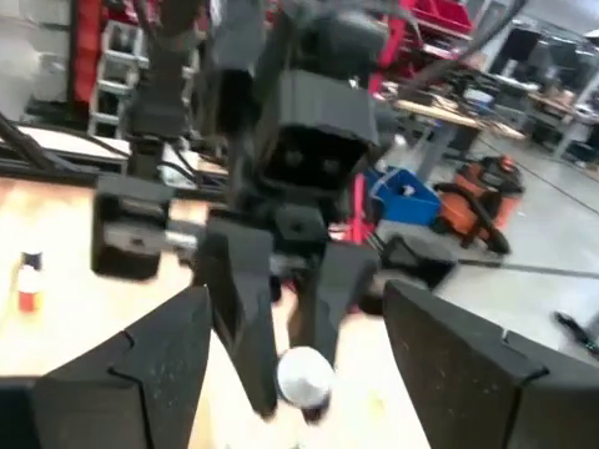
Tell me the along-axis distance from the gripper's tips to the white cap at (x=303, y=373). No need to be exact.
Approximately 2 centimetres.

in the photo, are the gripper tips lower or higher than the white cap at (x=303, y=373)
Higher.

